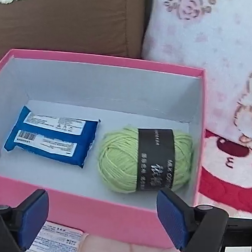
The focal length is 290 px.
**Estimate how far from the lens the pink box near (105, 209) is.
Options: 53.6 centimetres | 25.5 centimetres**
25.5 centimetres

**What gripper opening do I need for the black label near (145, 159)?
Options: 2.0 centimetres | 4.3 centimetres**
4.3 centimetres

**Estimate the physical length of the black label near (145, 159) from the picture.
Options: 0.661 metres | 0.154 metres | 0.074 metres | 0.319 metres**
0.074 metres

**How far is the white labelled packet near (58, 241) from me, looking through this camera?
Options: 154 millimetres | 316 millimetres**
316 millimetres

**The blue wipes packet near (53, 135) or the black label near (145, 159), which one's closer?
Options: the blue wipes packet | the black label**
the black label

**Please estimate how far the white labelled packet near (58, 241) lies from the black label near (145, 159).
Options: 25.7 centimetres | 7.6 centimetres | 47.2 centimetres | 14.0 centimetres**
14.0 centimetres

